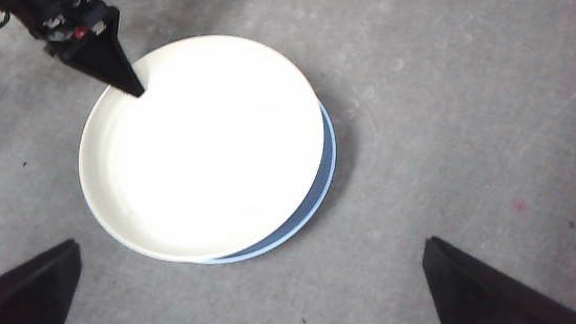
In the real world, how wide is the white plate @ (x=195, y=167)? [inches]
roughly 7.9 in
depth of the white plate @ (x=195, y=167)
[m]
roughly 0.413 m
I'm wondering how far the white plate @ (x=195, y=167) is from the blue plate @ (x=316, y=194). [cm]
roughly 10.8 cm
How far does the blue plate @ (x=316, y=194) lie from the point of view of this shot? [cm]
roughly 38.2 cm
